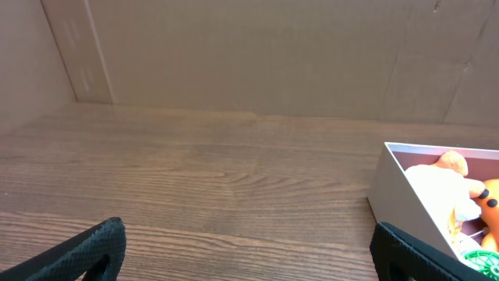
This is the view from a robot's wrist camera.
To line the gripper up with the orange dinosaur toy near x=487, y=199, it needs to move 27.9 centimetres right.
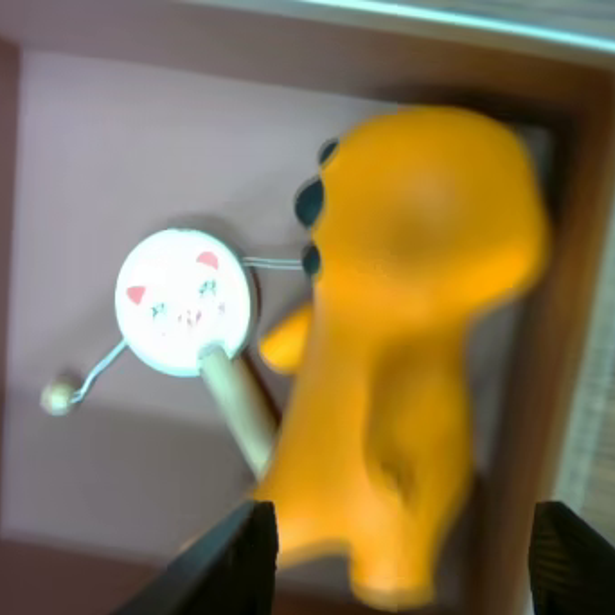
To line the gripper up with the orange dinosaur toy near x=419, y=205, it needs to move 0.7 centimetres right.
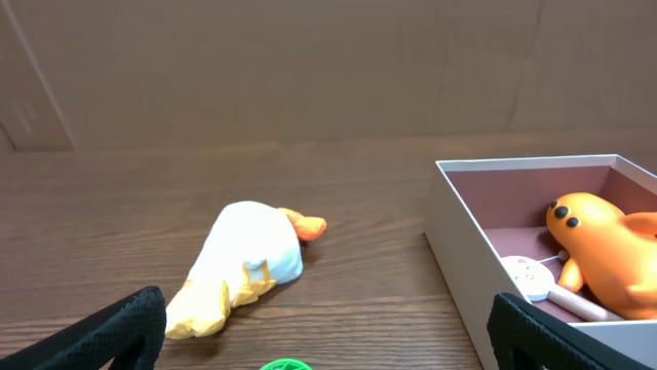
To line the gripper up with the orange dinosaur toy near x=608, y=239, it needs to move 23.8 centimetres right.
